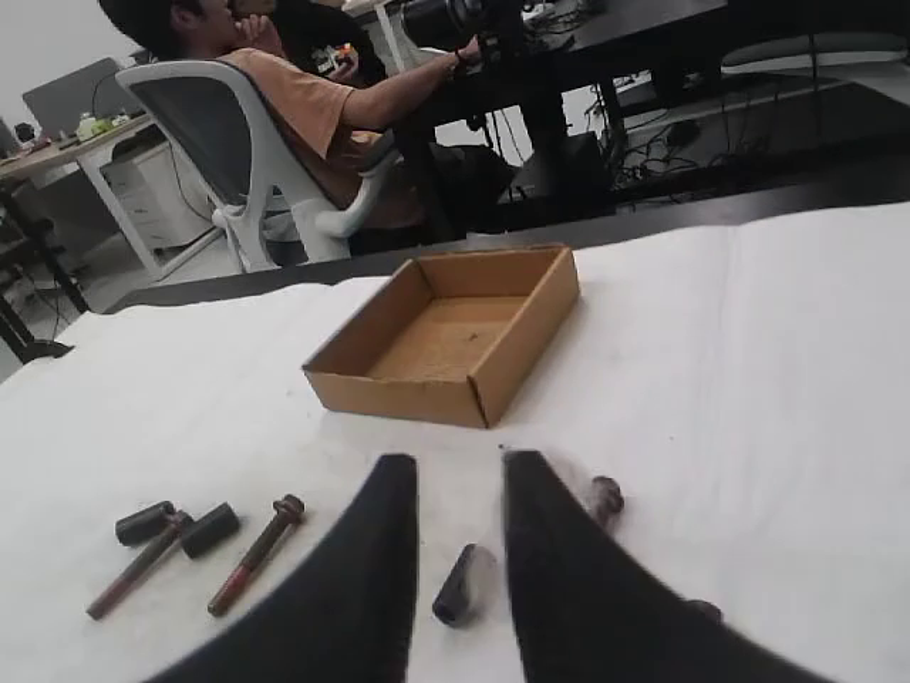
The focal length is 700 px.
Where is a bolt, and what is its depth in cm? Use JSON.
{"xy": [289, 508], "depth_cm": 39.9}
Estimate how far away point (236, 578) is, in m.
0.37
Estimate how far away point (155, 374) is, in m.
0.64
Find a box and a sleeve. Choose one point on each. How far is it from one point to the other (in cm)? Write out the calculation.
Box: at (450, 337), depth ≈ 50.8 cm
Sleeve: at (307, 100), depth ≈ 154.2 cm
Gap in the image plane ≈ 57.9 cm
Depth gap = 154.2 - 50.8 = 103.4 cm
Straight-line distance = √(gap in the image plane² + depth gap²) = √(57.9² + 103.4²) = 118.5 cm
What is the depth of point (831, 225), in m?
0.45
